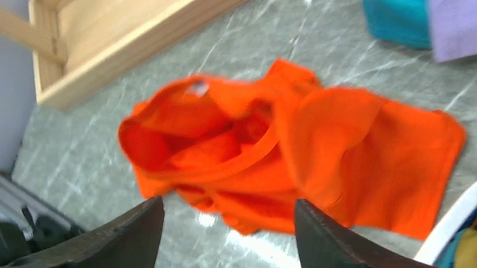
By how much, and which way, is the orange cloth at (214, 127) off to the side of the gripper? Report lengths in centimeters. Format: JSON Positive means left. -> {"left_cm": 2}
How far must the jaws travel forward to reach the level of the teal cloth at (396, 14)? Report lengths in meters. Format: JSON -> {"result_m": 0.22}
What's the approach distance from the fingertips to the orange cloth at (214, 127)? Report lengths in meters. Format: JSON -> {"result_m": 0.17}
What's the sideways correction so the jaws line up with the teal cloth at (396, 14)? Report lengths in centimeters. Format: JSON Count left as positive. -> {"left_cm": -15}
